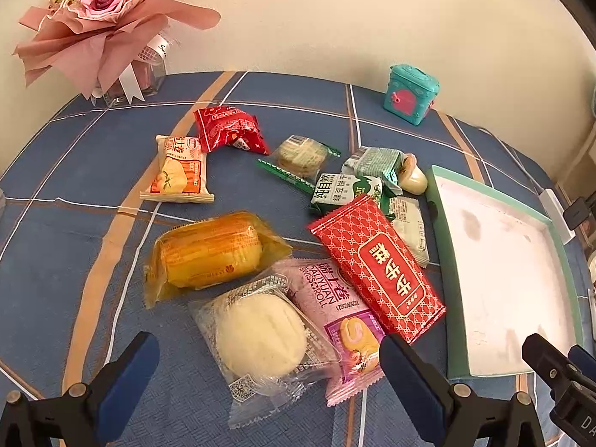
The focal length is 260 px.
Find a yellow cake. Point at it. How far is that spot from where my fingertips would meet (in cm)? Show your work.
Where the fingertips would meet: at (267, 327), depth ≈ 13.1 cm
Yellow cake: at (209, 253), depth ≈ 16.9 cm
Forward = object depth - fingertip depth = 16.9 - 13.1 = 3.8 cm
Right of the fingertips ≈ -3.8 cm
Down from the fingertips ≈ -3.9 cm
Straight-line distance = √(forward² + right² + down²) = √(3.8² + (-3.8)² + (-3.9)²) = 6.6 cm
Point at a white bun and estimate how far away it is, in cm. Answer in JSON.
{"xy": [260, 342], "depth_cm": 14.7}
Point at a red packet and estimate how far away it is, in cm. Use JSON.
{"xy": [379, 266], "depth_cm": 17.0}
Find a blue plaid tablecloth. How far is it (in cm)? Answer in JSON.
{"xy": [56, 232], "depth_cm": 22.4}
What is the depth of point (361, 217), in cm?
18.3
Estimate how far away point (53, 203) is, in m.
0.246
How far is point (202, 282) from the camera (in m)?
0.176
